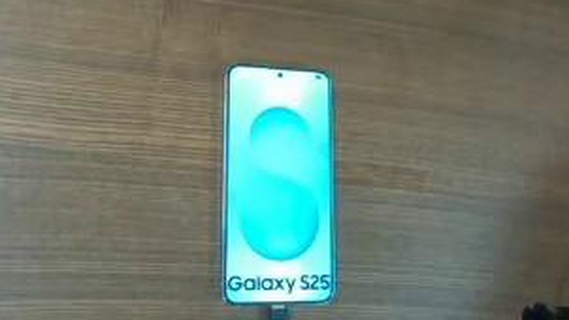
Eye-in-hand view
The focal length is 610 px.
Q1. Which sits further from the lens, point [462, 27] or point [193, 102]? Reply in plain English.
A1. For point [193, 102] versus point [462, 27], the deeper object is point [462, 27].

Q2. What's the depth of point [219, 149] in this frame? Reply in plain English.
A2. Seen from the camera, point [219, 149] lies at a depth of 14.8 in.

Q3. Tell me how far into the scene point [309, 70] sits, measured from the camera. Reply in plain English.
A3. The estimated depth of point [309, 70] from the camera is 15.7 in.

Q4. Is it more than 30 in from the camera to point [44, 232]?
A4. no

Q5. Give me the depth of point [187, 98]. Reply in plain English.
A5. From the lens, point [187, 98] is about 14.6 in away.

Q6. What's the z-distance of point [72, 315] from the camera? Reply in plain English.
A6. Relative to the camera, point [72, 315] sits at a depth of 13.3 in.

